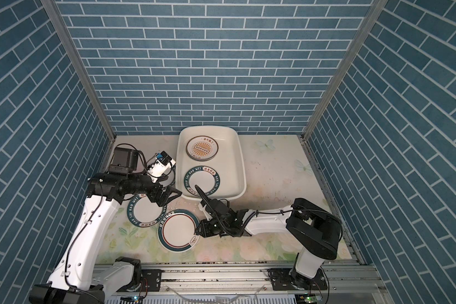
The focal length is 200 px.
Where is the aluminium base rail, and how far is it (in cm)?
(344, 278), 77.2 cm
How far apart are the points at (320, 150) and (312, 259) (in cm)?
75.0
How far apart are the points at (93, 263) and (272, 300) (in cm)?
63.0
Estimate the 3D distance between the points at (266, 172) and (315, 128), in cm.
43.2
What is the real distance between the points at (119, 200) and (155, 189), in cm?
12.7
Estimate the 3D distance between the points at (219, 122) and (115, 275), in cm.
89.4
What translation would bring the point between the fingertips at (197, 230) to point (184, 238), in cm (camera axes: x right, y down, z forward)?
-5.4, 2.4, -1.9
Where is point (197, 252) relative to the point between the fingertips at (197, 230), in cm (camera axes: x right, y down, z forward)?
0.1, 6.9, -4.7
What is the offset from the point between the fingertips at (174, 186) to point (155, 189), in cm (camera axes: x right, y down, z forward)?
-4.4, -0.6, -9.5
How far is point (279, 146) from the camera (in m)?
1.20
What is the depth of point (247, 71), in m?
0.96
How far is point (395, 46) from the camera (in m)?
0.70
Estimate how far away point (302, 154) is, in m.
1.17
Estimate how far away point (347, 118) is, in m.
0.92
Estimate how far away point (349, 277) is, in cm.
77.1
